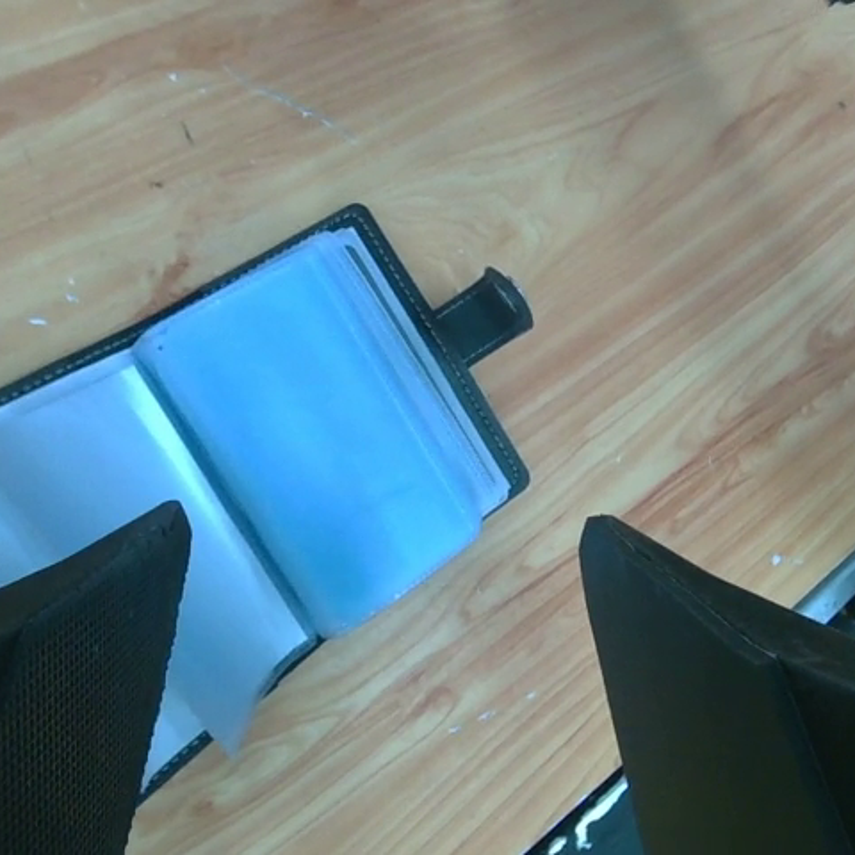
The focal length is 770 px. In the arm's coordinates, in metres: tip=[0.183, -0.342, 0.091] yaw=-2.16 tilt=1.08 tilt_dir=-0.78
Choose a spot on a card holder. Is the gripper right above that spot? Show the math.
Card holder: pixel (483, 319)
Going straight down, the gripper lands at: (309, 539)
Error right in the image ~ 0.054 m
Error up in the image ~ 0.070 m
Image right, in the arm's axes = (cos(yaw), sin(yaw)) = (cos(-2.16), sin(-2.16)) = (-0.556, -0.831)
Image up, in the arm's axes = (-sin(yaw), cos(yaw)) = (0.831, -0.556)
Move = error right * image right + error up * image up = 0.054 * (-0.556, -0.831) + 0.070 * (0.831, -0.556) = (0.028, -0.084) m
Target = tip + move = (0.183, -0.342) + (0.028, -0.084) = (0.211, -0.426) m
Length of the move = sqrt(0.028**2 + (-0.084)**2) = 0.089 m
Lined up (within 0.02 m)? 0.089 >= 0.02, so no
